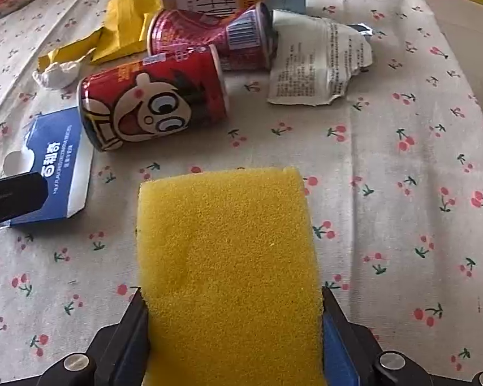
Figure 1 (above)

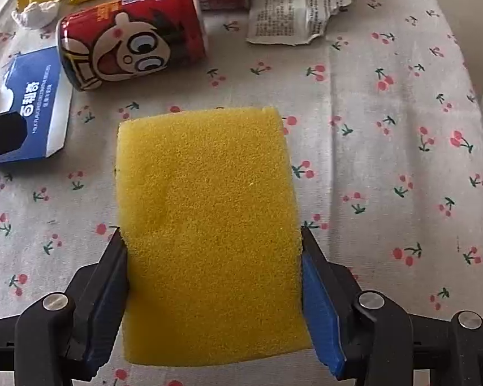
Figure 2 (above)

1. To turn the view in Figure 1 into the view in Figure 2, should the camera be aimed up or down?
Down
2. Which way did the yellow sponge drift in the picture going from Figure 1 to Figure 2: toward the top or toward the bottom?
Toward the top
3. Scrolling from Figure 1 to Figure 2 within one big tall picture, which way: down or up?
Down
